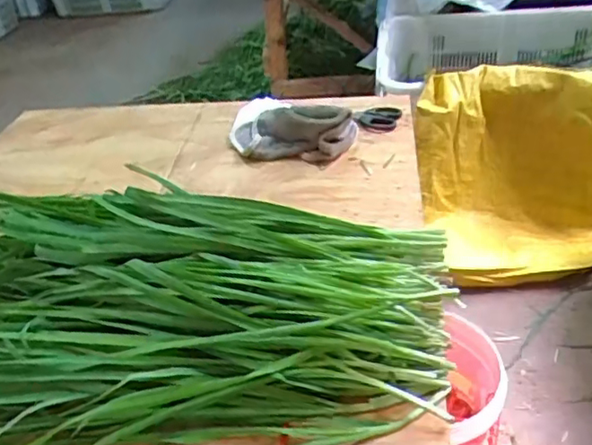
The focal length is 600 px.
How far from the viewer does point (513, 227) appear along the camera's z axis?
55.77 inches

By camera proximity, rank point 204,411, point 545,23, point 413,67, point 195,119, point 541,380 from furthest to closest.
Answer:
point 413,67, point 545,23, point 541,380, point 195,119, point 204,411

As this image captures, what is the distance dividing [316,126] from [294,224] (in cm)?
23.8

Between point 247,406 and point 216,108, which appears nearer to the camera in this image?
point 247,406

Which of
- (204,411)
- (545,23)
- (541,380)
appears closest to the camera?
(204,411)

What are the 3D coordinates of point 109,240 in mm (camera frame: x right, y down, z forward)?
(-163, 16, 528)

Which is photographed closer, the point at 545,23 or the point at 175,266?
the point at 175,266

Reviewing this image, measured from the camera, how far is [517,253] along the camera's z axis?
51.83 inches

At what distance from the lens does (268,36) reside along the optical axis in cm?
185.4

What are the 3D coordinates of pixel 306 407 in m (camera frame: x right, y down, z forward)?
(0.008, 0.138, 0.446)

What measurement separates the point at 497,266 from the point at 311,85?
3.102 ft

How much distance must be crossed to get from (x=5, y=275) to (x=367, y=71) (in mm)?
1478

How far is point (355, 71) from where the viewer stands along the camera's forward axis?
1928 millimetres

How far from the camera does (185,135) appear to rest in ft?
2.75

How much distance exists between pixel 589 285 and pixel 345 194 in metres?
0.87

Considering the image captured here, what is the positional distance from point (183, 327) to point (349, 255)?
15.1 cm

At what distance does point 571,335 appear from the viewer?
47.29 inches

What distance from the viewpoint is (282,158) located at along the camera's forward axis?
772mm

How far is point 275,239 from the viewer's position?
1.715 feet

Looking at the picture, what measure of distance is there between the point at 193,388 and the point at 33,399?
0.12 m

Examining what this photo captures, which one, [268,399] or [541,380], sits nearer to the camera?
[268,399]

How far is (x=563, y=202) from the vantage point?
4.737ft

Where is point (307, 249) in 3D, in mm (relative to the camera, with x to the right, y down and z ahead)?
(10, 24, 517)
